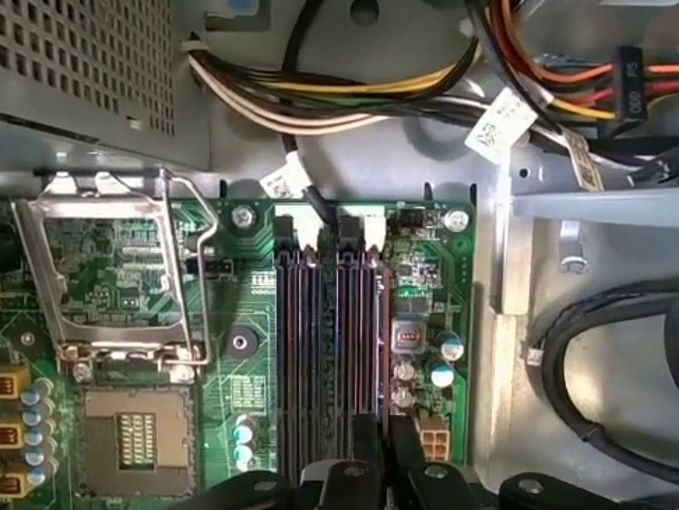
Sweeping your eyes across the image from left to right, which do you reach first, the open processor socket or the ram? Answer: the open processor socket
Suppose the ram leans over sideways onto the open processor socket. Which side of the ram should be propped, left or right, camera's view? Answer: left
